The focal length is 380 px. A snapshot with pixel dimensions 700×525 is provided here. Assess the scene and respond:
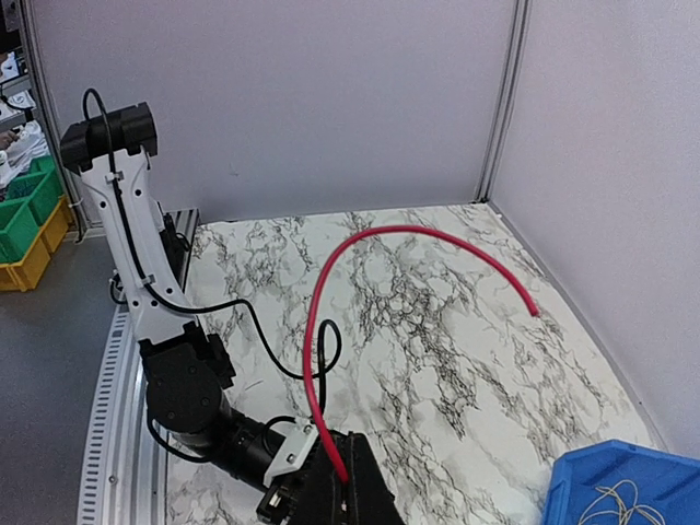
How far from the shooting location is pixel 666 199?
417mm

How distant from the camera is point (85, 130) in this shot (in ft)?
0.888

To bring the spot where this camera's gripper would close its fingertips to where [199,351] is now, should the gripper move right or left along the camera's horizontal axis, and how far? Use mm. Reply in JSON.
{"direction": "left", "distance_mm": 135}

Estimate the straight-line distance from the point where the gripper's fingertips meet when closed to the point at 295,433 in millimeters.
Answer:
176

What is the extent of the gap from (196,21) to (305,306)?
569 mm

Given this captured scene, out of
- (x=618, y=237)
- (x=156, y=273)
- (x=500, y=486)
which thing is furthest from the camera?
(x=618, y=237)

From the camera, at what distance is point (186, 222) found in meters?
0.807

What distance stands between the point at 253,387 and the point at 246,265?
0.874 feet

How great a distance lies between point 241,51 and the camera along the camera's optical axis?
2.101ft

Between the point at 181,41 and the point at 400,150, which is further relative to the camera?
the point at 400,150

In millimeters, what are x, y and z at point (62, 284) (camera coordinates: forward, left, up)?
(630, 569, -51)

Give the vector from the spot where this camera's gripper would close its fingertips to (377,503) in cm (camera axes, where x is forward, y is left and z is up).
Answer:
(-3.1, -0.6, 0.5)

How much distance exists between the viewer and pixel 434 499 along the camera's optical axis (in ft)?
1.255

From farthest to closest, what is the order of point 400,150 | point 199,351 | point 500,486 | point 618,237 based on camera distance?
point 400,150 > point 618,237 > point 500,486 > point 199,351

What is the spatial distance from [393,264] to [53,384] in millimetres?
645

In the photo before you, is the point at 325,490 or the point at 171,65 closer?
the point at 325,490

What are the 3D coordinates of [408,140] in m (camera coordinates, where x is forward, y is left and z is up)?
(0.836, -0.157, 0.276)

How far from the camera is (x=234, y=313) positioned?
604mm

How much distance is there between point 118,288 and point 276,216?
1.337 feet

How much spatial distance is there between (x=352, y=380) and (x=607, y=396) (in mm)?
419

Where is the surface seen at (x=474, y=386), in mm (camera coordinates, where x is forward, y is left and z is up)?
(508, -195, -185)

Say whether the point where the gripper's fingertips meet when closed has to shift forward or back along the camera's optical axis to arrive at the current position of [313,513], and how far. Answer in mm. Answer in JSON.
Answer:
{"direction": "back", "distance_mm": 33}

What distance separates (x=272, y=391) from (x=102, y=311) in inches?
14.22

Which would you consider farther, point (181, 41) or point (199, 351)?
point (181, 41)

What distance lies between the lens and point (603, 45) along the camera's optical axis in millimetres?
473

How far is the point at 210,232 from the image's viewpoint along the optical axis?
2.541 ft

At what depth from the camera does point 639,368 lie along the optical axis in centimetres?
48.1
